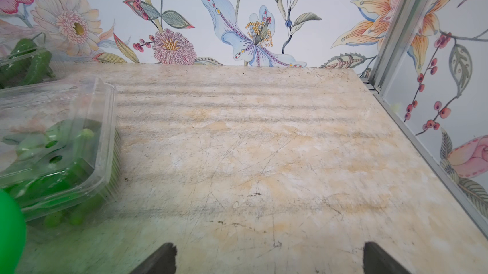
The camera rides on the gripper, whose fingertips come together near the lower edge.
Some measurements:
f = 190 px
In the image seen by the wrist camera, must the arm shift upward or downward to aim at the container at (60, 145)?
up
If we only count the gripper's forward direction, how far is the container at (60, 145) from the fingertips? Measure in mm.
around 86 mm
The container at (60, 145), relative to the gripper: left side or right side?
left
